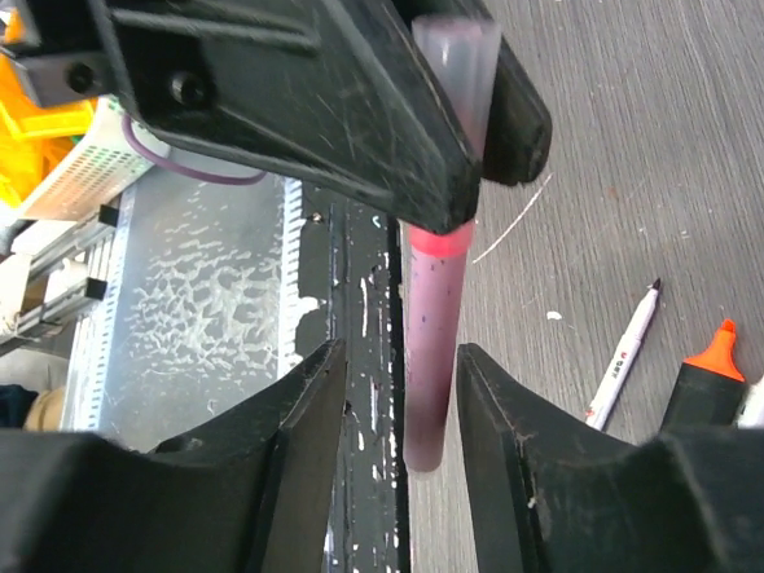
The approach-axis offset between the TCP and the white pen at <609, 389> is 5 centimeters.
The straight-line distance between the gripper tips and the pink pen at <459, 47> is 9 centimeters.
In the left-right direction, the white pen at <609, 389> is displaced from the claw by 11 centimeters right.
